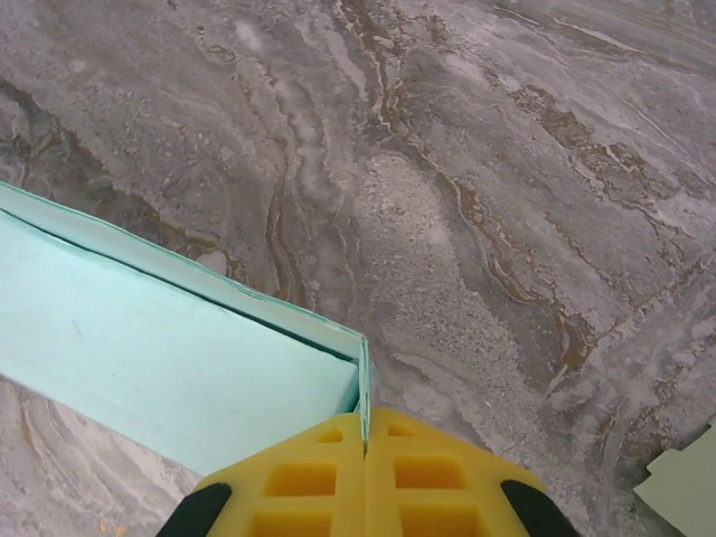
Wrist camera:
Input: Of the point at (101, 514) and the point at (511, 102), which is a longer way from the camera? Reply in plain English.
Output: The point at (511, 102).
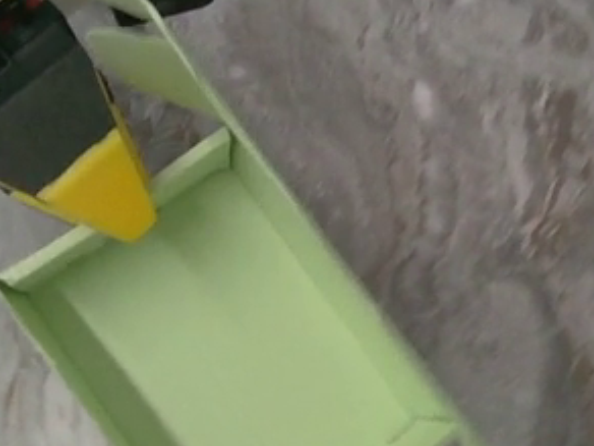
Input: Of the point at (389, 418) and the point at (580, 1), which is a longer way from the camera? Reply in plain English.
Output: The point at (580, 1).
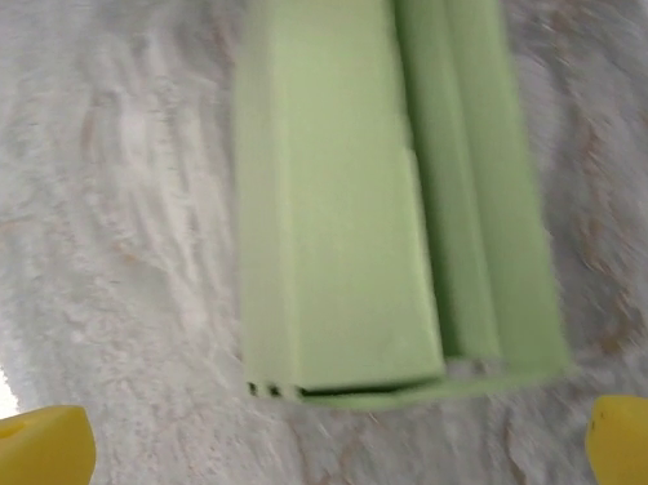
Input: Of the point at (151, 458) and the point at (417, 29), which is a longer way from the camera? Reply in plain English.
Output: The point at (151, 458).
